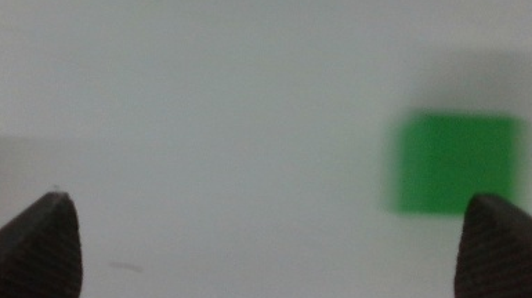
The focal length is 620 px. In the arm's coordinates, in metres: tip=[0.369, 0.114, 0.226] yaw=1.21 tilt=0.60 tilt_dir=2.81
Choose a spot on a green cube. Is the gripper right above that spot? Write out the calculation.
Green cube: pixel (459, 146)
Going straight down, the gripper lands at: (253, 236)
Error right in the image ~ 0.096 m
Error up in the image ~ 0.042 m
Image right, in the arm's axes = (cos(yaw), sin(yaw)) = (cos(1.21), sin(1.21)) = (0.353, 0.936)
Image up, in the arm's axes = (-sin(yaw), cos(yaw)) = (-0.936, 0.353)
Move = error right * image right + error up * image up = 0.096 * (0.353, 0.936) + 0.042 * (-0.936, 0.353) = (-0.005, 0.105) m
Target = tip + move = (0.369, 0.114) + (-0.005, 0.105) = (0.364, 0.219) m
Length of the move = sqrt((-0.005)**2 + 0.105**2) = 0.105 m
Lined up (within 0.02 m)? 0.105 >= 0.02, so no
